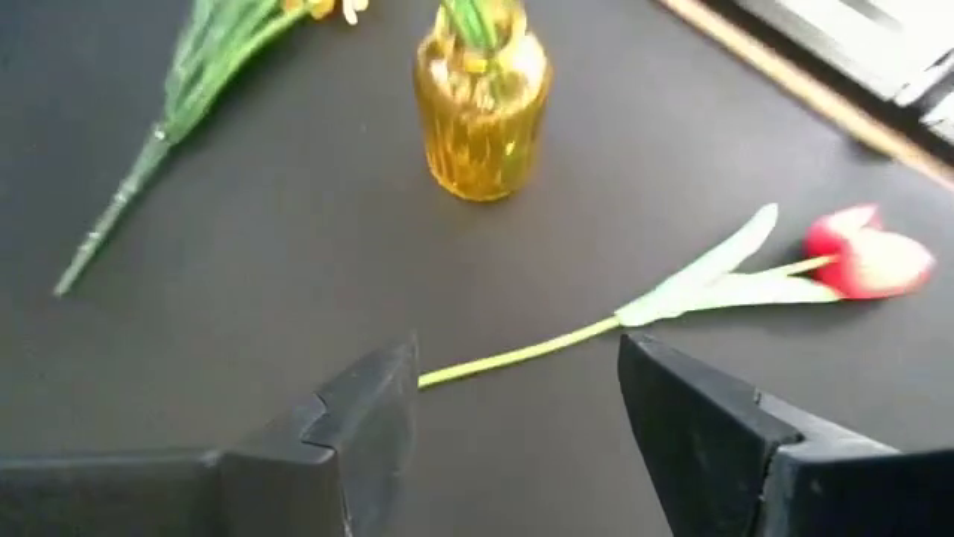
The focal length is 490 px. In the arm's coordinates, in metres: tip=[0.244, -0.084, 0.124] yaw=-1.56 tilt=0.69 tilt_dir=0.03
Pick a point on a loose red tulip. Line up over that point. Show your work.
Loose red tulip: pixel (865, 258)
Where the gripper would land: (514, 397)
Error right in the picture ≈ 0.174 m
Error up in the picture ≈ 0.065 m
Picture right, in the arm's axes = (cos(yaw), sin(yaw)) = (cos(-1.56), sin(-1.56)) = (0.011, -1.000)
Picture up, in the arm's axes = (-sin(yaw), cos(yaw)) = (1.000, 0.011)
Move = error right · picture right + error up · picture up = 0.174 · (0.011, -1.000) + 0.065 · (1.000, 0.011) = (0.067, -0.173) m
New position = tip + move = (0.244, -0.084) + (0.067, -0.173) = (0.311, -0.257) m
Length of the move = √(0.067² + (-0.173)²) = 0.186 m
Lined up to begin with (within 0.02 m)? 0.186 ≥ 0.02, so no
